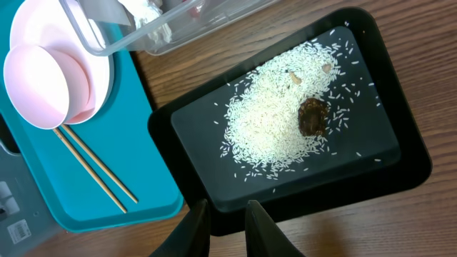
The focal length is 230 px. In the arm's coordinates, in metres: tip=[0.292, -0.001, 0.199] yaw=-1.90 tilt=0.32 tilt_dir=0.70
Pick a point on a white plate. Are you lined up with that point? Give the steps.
White plate: pixel (41, 28)
Where the gripper would land: (272, 114)
Gap right in the picture ≈ -0.351 m
Gap up in the picture ≈ 0.112 m
Picture right, in the arm's axes = (cos(yaw), sin(yaw)) = (cos(-1.90), sin(-1.90)) = (-0.323, -0.946)
Picture up, in the arm's axes = (-sin(yaw), cos(yaw)) = (0.946, -0.323)
Move = gap right * picture right + gap up * picture up = -0.351 * (-0.323, -0.946) + 0.112 * (0.946, -0.323) = (0.219, 0.296) m
New position = tip + move = (0.292, -0.001) + (0.219, 0.296) = (0.511, 0.295) m
Length of the move = sqrt(0.219^2 + 0.296^2) = 0.368 m
Lined up (within 0.02 m)? 0.368 >= 0.02, so no
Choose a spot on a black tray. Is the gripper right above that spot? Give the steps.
Black tray: pixel (343, 181)
Where the gripper would land: (272, 114)
Gap right in the picture ≈ 0.088 m
Gap up in the picture ≈ -0.077 m
Picture right, in the arm's axes = (cos(yaw), sin(yaw)) = (cos(-1.90), sin(-1.90)) = (-0.323, -0.946)
Picture up, in the arm's axes = (-sin(yaw), cos(yaw)) = (0.946, -0.323)
Move = gap right * picture right + gap up * picture up = 0.088 * (-0.323, -0.946) + (-0.077) * (0.946, -0.323) = (-0.101, -0.058) m
New position = tip + move = (0.292, -0.001) + (-0.101, -0.058) = (0.191, -0.059) m
Length of the move = sqrt((-0.101)^2 + (-0.058)^2) = 0.116 m
Lined up (within 0.02 m)? 0.116 >= 0.02, so no
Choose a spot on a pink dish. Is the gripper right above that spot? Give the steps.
Pink dish: pixel (45, 78)
Where the gripper would land: (272, 114)
Gap right in the picture ≈ -0.358 m
Gap up in the picture ≈ 0.037 m
Picture right, in the arm's axes = (cos(yaw), sin(yaw)) = (cos(-1.90), sin(-1.90)) = (-0.323, -0.946)
Picture up, in the arm's axes = (-sin(yaw), cos(yaw)) = (0.946, -0.323)
Move = gap right * picture right + gap up * picture up = -0.358 * (-0.323, -0.946) + 0.037 * (0.946, -0.323) = (0.151, 0.327) m
New position = tip + move = (0.292, -0.001) + (0.151, 0.327) = (0.443, 0.326) m
Length of the move = sqrt(0.151^2 + 0.327^2) = 0.360 m
Lined up (within 0.02 m)? 0.360 >= 0.02, so no
